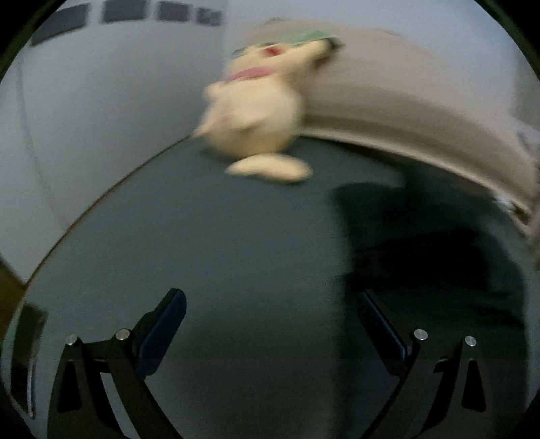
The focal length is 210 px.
Tell me the distance between the camera and the point at (320,307).
Options: 81 millimeters | 37 millimeters | 176 millimeters | 382 millimeters
Answer: 176 millimeters
Depth check: which is nearer the camera, the point at (299,356) or the point at (354,94)?
Options: the point at (354,94) | the point at (299,356)
Answer: the point at (299,356)
which is nearer, the point at (223,342) or the point at (153,189)
Options: the point at (223,342) | the point at (153,189)
Answer: the point at (223,342)
Quick check: how far is the point at (153,189) from the point at (223,342)?
Options: 249 millimeters | 503 millimeters
Answer: 249 millimeters
Please tell me the depth of the point at (424,306) as seen from the camera.
Options: 284 millimeters | 473 millimeters | 790 millimeters | 170 millimeters
Answer: 170 millimeters
Estimate the distance that separates the point at (320,307) and the point at (266,199).
Options: 162 millimeters | 104 millimeters
Answer: 162 millimeters
Quick one: depth of the point at (266,199)?
Options: 282 millimeters | 194 millimeters | 408 millimeters
Answer: 282 millimeters
